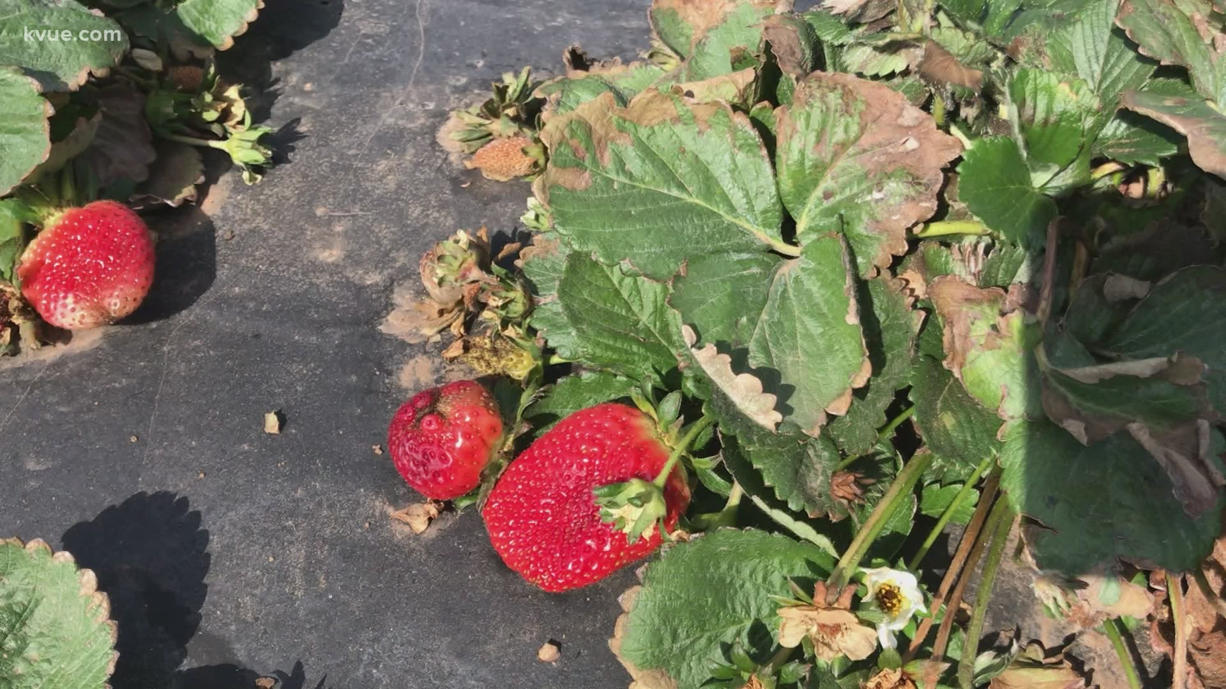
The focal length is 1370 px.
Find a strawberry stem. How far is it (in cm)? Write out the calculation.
Location: (878, 520)
Opposite edges: (830, 589), (924, 453)
Apparent size = √((924 − 830)² + (589 − 453)²) = 165 px
True size ≈ 3.8 cm
Distance from the camera = focal length × true size / apparent size = 1370 × 3.8 / 165 = 31.6 cm
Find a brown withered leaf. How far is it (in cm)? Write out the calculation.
Location: (859, 166)
Opposite edges: (811, 75), (906, 249)
Apparent size = √((906 − 811)² + (249 − 75)²) = 198 px
True size ≈ 4.7 cm
Distance from the camera = focal length × true size / apparent size = 1370 × 4.7 / 198 = 32.5 cm
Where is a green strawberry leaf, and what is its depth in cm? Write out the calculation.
Location: (659, 183)
Opposite edges: (550, 166), (778, 200)
Apparent size = √((778 − 550)² + (200 − 166)²) = 231 px
True size ≈ 5.6 cm
Distance from the camera = focal length × true size / apparent size = 1370 × 5.6 / 231 = 33.2 cm
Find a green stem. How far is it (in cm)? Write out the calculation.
Location: (983, 592)
Opposite edges: (964, 688), (1006, 499)
Apparent size = √((1006 − 964)² + (688 − 499)²) = 194 px
True size ≈ 4.5 cm
Distance from the camera = focal length × true size / apparent size = 1370 × 4.5 / 194 = 31.8 cm
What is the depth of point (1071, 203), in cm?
33.4
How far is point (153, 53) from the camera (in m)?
0.443
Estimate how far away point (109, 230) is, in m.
0.397
